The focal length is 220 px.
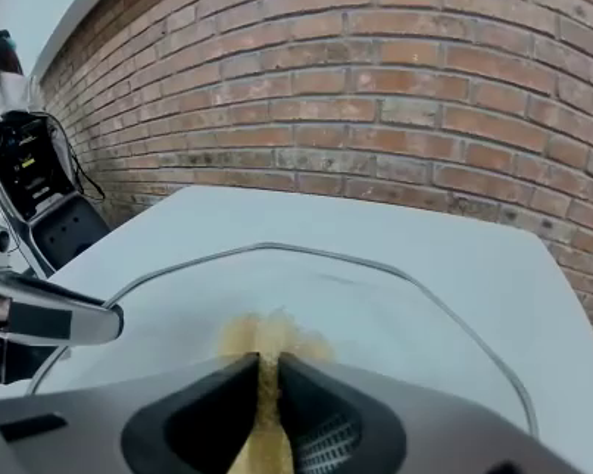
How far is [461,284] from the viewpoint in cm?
25.1

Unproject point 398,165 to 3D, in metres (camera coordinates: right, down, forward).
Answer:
(0.231, -0.161, 0.482)

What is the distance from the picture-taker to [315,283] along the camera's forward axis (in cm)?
26.3

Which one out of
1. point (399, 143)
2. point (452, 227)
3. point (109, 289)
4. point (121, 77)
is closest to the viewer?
point (109, 289)

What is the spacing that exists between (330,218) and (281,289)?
18.4cm

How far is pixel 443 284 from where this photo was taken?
9.97 inches

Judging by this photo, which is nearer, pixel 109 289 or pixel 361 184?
pixel 109 289

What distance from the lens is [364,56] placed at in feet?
1.261

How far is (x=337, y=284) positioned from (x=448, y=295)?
0.134 meters

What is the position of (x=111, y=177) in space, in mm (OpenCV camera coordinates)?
(-989, -340, 943)

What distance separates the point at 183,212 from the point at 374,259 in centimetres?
38.6

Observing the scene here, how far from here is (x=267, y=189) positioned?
643 millimetres

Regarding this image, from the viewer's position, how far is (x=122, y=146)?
2.576ft

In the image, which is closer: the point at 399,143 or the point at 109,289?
the point at 109,289

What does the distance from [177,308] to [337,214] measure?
30.6 centimetres

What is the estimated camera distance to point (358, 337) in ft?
0.664

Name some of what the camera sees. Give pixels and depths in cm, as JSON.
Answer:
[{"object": "lid", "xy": [414, 303], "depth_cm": 23.2}]

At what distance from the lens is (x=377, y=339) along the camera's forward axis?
0.200 m
